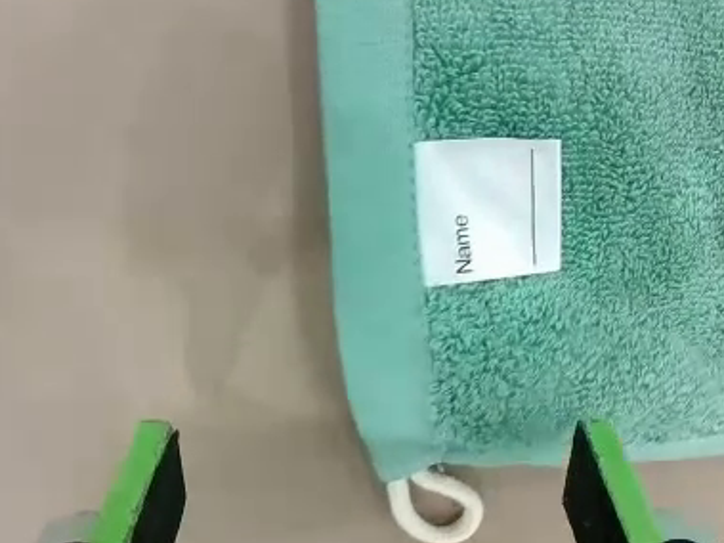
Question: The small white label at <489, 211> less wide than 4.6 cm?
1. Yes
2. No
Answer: 1

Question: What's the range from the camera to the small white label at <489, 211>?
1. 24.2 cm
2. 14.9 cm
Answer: 2

